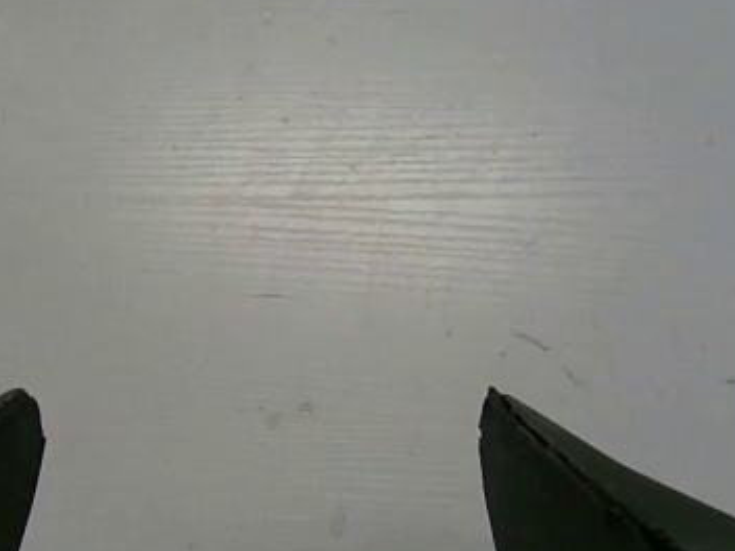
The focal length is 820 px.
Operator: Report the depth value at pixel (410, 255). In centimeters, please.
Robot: 36.7 cm or so.
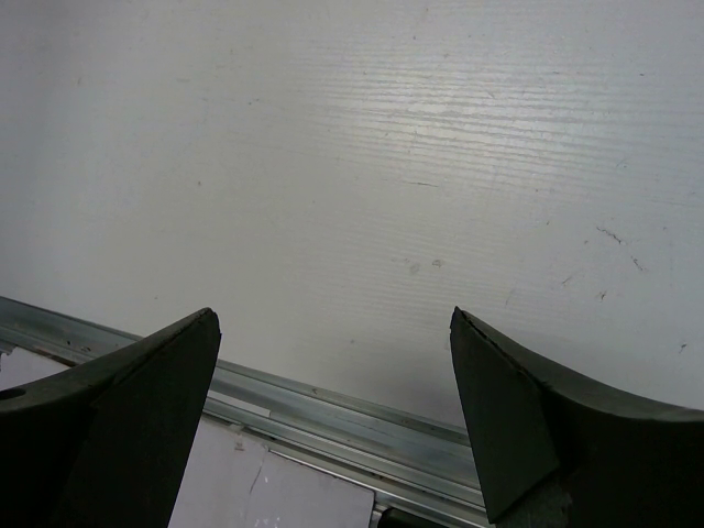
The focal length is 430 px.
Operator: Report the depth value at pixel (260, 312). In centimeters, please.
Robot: 32.5 cm or so.
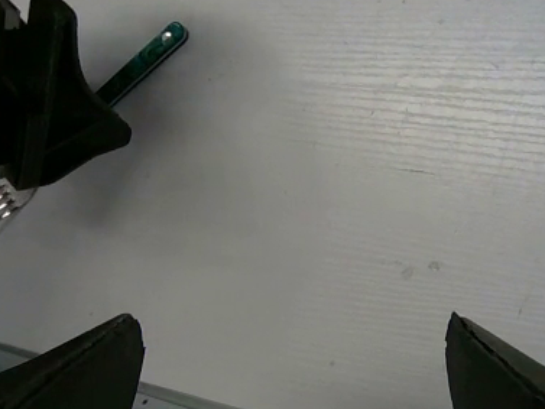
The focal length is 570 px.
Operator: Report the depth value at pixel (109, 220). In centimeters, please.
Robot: 38.3 cm or so.
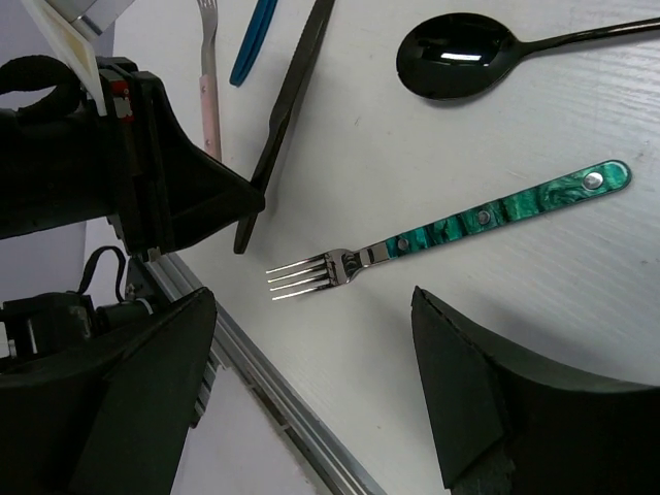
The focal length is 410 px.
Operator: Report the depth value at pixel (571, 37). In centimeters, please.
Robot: 16.1 cm or so.
